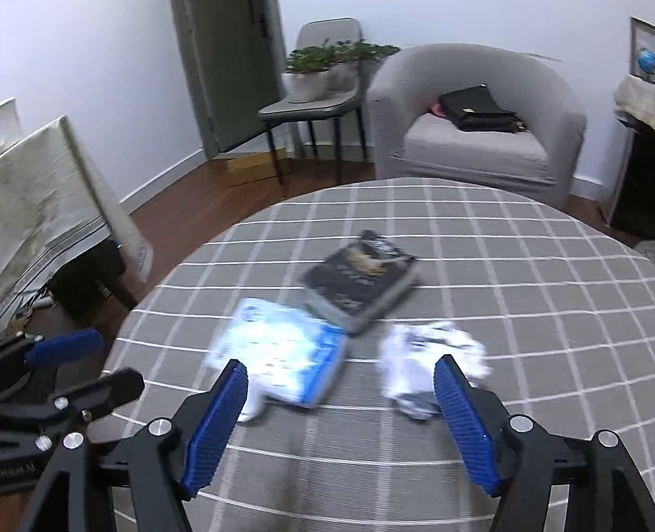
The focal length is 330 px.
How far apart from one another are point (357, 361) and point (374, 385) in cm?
2.0

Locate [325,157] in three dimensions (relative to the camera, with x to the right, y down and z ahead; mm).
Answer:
(-17, -640, 1842)

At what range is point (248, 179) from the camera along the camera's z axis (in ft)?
5.77

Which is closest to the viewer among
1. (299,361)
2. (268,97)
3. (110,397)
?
(110,397)

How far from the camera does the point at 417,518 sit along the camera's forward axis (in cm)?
11.4

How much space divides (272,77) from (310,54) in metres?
1.71

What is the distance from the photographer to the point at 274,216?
1.125 ft

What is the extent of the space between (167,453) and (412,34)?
1676 mm

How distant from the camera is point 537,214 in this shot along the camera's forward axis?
0.29 meters

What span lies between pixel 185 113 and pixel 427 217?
2.30 metres

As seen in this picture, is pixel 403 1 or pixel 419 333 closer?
pixel 419 333

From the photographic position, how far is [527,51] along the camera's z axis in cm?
100.9

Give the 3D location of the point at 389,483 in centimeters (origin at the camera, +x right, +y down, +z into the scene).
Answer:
(2.9, 10.7, 13.2)

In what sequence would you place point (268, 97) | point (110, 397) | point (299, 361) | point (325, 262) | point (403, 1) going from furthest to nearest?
point (268, 97)
point (403, 1)
point (325, 262)
point (299, 361)
point (110, 397)

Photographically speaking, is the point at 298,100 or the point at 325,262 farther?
the point at 298,100

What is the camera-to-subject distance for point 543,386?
0.499 feet

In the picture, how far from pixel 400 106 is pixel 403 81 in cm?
13.7

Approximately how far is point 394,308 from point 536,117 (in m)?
1.14

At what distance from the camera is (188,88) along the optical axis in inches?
76.72

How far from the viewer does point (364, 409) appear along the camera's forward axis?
16.7 cm

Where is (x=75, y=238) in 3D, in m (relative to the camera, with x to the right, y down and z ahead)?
(-0.529, -0.062, 0.526)

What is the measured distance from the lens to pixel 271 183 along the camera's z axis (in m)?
1.69

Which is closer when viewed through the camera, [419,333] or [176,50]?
[419,333]
